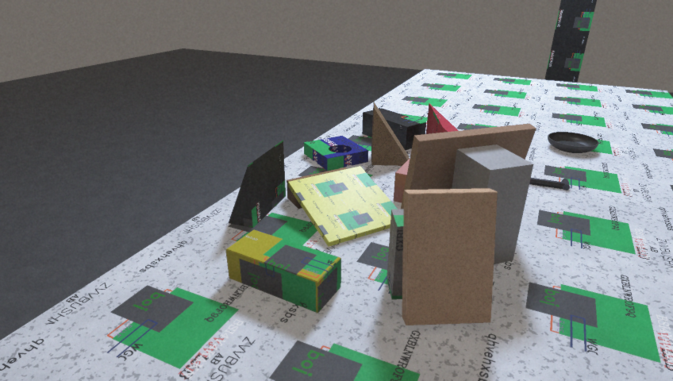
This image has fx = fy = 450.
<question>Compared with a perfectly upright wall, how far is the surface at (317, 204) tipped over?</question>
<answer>75°.</answer>
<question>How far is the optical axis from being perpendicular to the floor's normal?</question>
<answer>26°.</answer>
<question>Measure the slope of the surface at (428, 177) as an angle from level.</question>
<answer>79°.</answer>
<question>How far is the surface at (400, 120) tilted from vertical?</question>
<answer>89°.</answer>
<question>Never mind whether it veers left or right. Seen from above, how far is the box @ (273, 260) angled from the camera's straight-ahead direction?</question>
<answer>61°.</answer>
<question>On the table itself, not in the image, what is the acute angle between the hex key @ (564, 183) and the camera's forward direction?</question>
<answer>69°.</answer>
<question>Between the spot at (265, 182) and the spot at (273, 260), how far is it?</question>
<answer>6.0 inches.</answer>
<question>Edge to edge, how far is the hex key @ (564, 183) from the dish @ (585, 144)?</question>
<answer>5.0 inches.</answer>
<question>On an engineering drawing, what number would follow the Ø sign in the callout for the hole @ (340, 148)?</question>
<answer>1.4 inches.</answer>
